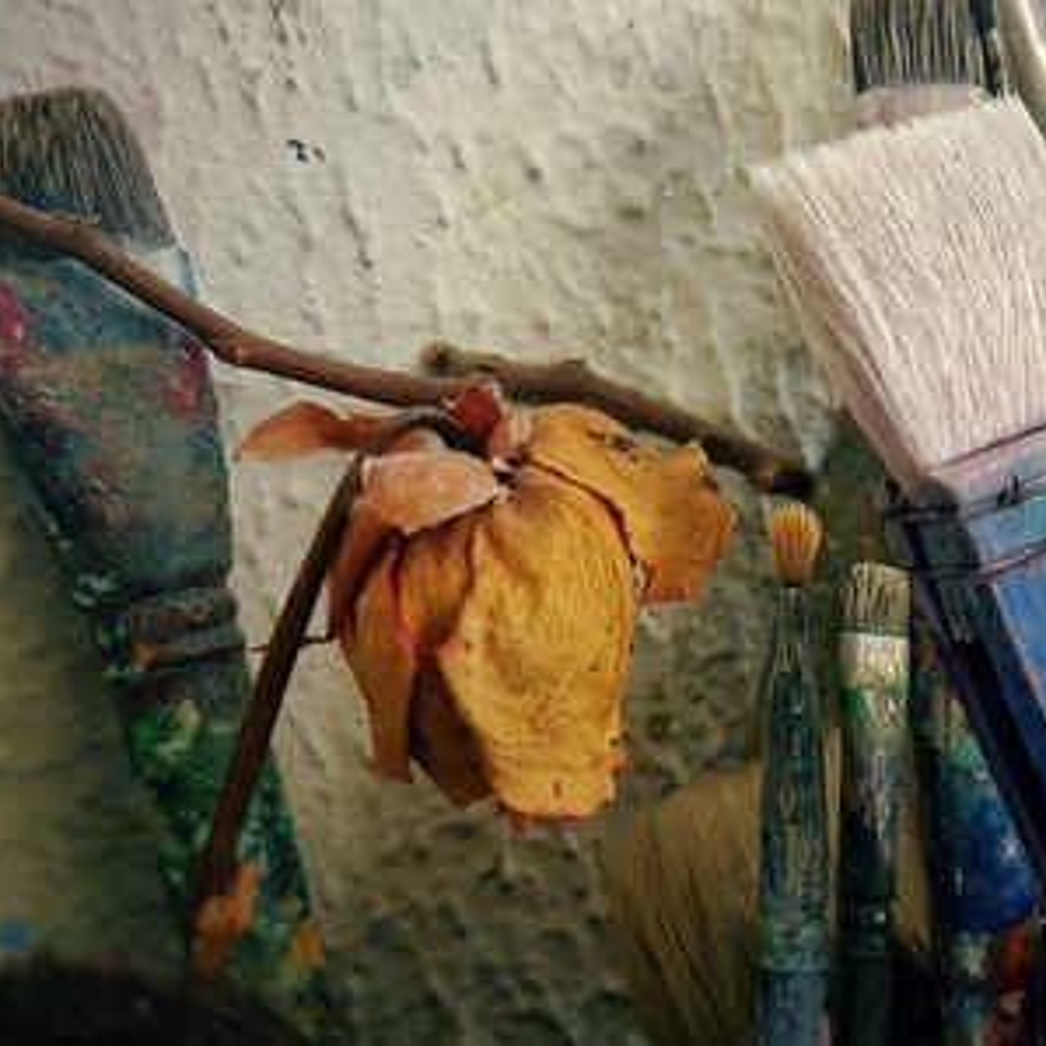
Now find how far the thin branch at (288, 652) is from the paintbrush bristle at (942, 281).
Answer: 13.7 centimeters.
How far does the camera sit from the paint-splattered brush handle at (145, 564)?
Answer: 56.6 centimeters.
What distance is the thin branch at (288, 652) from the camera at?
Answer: 52.7 centimeters.
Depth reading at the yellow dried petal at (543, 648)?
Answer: 48.6 centimeters.
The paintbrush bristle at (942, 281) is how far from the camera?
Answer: 48.6 centimeters.
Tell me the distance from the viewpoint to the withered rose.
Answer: 48.3 centimeters.
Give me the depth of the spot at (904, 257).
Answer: 48.2 centimeters.
